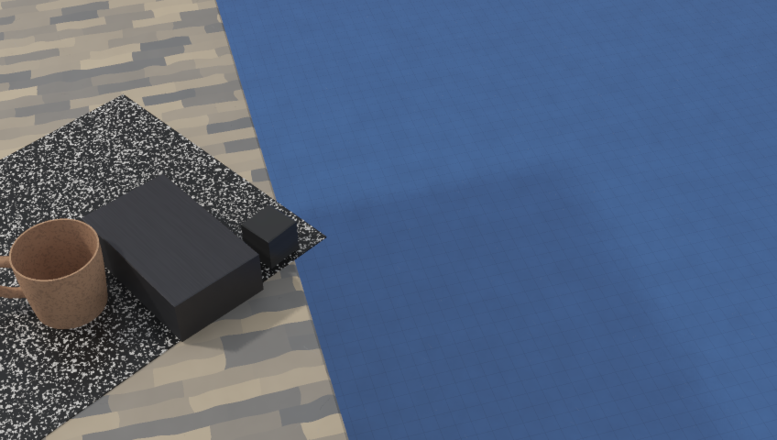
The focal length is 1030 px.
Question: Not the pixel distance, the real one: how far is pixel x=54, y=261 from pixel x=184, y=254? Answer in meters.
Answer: 0.125

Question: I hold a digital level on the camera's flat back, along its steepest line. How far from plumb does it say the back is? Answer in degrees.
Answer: 44

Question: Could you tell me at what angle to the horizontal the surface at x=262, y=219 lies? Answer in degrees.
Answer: 0

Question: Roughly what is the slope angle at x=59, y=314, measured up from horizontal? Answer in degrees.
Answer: 84

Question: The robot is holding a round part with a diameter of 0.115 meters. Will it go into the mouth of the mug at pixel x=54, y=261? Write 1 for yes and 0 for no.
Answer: 0

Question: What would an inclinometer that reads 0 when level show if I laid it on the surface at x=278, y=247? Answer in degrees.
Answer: 90

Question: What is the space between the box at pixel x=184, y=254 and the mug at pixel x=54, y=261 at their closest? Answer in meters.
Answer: 0.008

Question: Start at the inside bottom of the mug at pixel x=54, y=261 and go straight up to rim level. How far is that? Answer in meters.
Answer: 0.063

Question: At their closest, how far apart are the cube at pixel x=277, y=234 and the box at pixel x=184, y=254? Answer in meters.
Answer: 0.017

